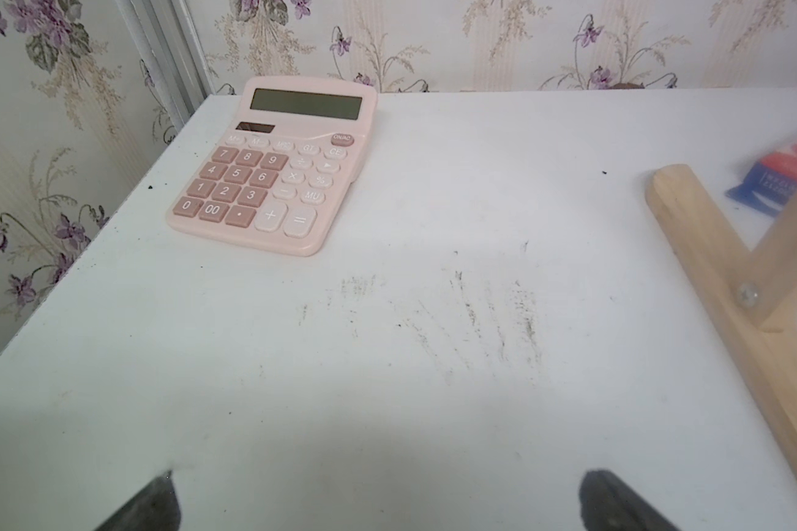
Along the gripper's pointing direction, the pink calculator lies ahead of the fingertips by 21cm.
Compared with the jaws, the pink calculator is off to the left.
